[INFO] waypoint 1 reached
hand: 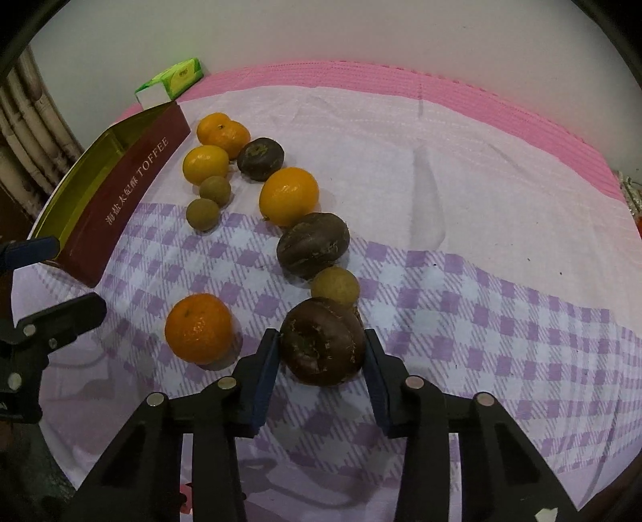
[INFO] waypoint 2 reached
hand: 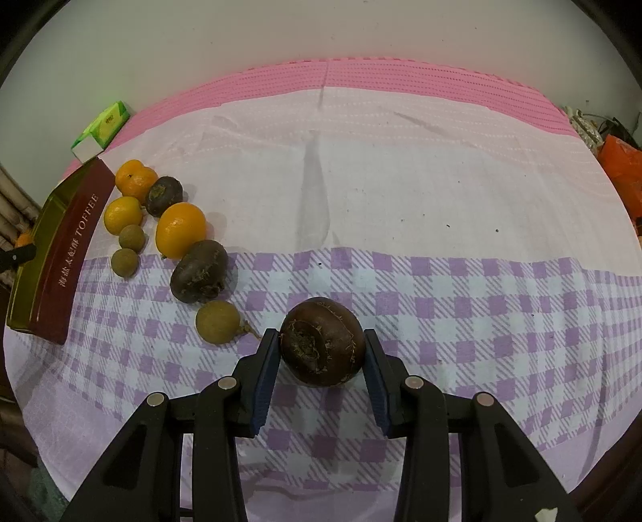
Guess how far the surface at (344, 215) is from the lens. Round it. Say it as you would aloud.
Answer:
fifteen centimetres
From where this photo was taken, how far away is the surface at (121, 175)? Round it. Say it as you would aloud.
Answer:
eighteen centimetres
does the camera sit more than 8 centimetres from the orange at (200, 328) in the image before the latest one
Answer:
yes
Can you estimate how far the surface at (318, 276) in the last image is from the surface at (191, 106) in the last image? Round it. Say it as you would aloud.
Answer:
thirty-six centimetres
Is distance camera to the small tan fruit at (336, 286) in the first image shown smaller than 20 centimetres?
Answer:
yes
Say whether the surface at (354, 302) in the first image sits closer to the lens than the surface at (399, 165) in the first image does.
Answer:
yes
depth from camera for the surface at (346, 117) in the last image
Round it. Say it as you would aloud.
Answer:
twenty-one centimetres
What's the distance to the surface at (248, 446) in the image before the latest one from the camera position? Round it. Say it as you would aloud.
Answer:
ten centimetres
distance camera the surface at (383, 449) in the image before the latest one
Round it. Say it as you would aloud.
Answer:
ten centimetres
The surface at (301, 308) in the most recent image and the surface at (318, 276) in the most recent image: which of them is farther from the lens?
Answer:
the surface at (318, 276) in the most recent image
